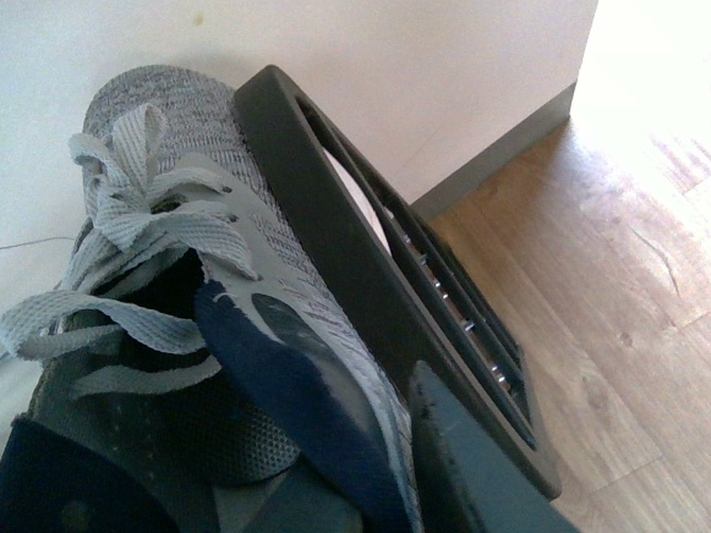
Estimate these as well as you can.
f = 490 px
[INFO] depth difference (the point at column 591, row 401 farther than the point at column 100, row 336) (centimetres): 53.6
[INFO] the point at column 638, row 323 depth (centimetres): 63.5
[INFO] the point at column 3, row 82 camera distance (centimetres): 20.5
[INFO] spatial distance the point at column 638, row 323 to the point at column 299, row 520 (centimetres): 68.8
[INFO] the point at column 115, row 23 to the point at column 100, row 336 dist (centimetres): 16.9
